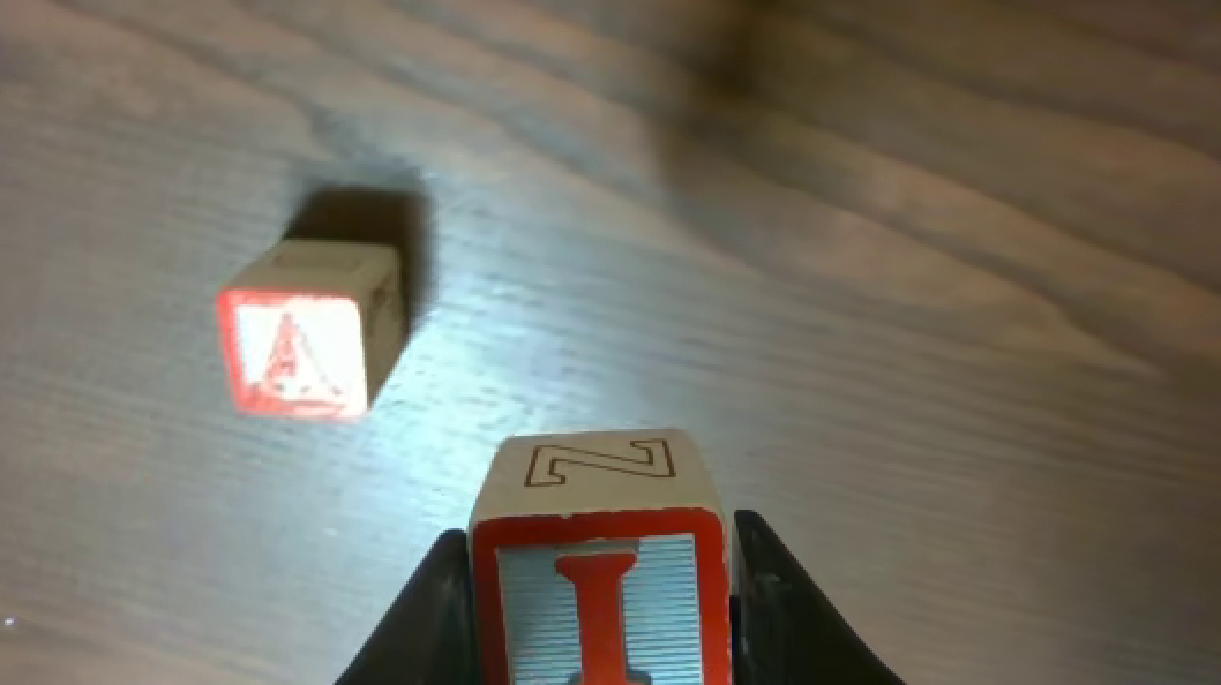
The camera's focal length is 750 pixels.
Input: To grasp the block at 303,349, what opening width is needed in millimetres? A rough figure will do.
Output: 40
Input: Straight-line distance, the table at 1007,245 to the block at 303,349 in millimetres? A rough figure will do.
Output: 156
